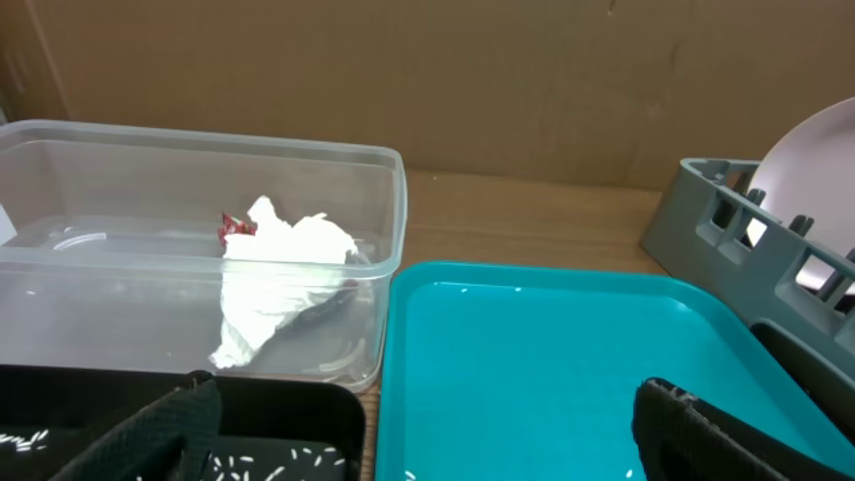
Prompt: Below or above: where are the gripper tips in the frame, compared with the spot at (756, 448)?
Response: above

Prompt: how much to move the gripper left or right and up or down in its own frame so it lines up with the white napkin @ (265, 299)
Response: left by 11.0 centimeters, down by 9.2 centimeters

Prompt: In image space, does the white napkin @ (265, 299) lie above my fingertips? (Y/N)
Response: Y

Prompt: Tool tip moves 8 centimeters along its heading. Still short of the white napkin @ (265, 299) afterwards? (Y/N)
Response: Y

